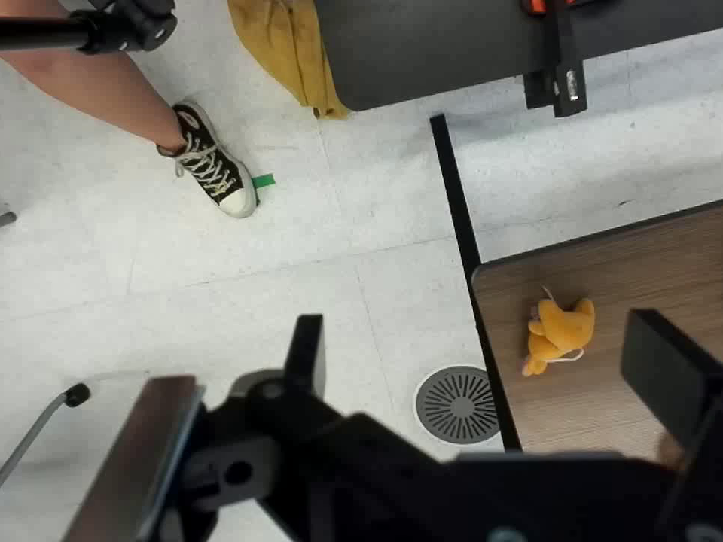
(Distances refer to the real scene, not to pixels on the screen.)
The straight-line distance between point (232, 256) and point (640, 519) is 52.3in.
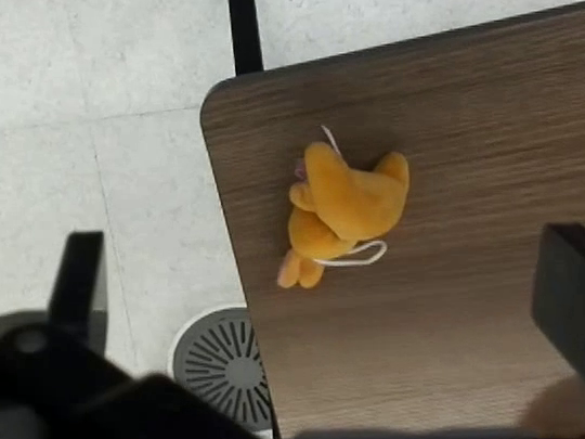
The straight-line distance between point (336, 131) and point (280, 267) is 3.3in.
